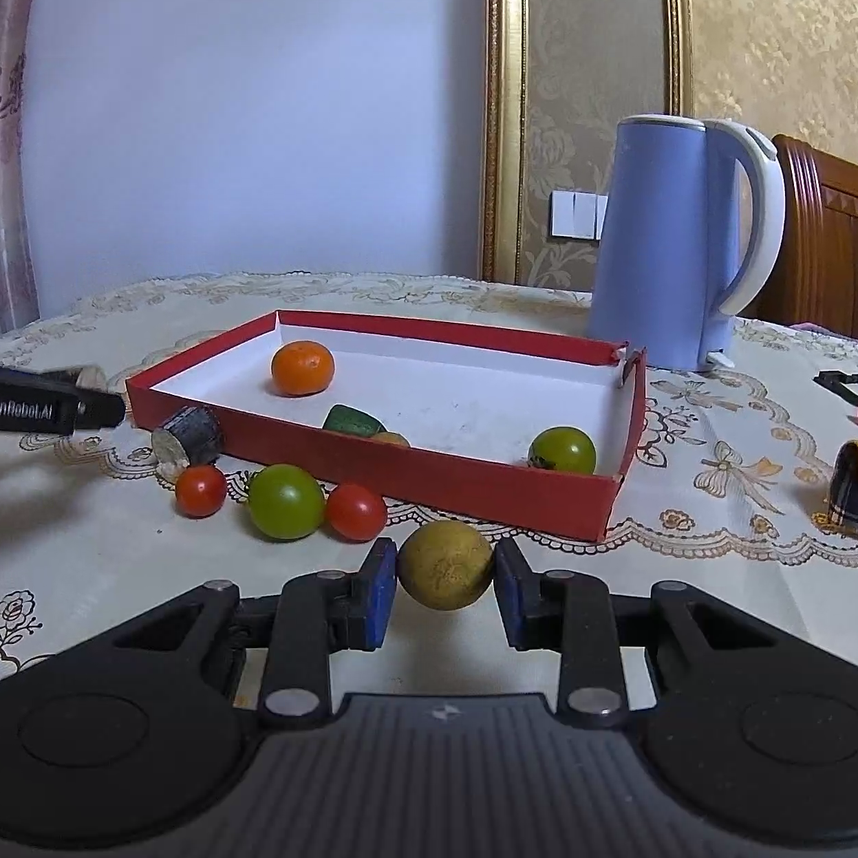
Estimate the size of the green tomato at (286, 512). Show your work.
Actual span: about 3.3 cm
Edge pixels: (286, 464), (286, 539)
Span in the image = 539 - 464 = 75 px
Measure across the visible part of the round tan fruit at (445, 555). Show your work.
Actual span: about 2.4 cm
Edge pixels: (445, 520), (445, 609)
Span in the image = 609 - 520 = 89 px
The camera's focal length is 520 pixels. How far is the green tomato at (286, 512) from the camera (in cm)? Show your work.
Depth = focal length * actual span / span in the image = 520 * 3.3 / 75 = 22.9 cm
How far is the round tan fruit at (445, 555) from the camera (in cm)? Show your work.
Depth = focal length * actual span / span in the image = 520 * 2.4 / 89 = 14.0 cm
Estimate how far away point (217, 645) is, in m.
0.071
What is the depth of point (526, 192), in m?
0.896
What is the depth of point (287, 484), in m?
0.215
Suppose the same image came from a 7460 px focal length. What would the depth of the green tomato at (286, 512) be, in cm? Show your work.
Depth = focal length * actual span / span in the image = 7460 * 3.3 / 75 = 328.2 cm
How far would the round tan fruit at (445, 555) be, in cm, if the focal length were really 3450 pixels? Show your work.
Depth = focal length * actual span / span in the image = 3450 * 2.4 / 89 = 93.0 cm
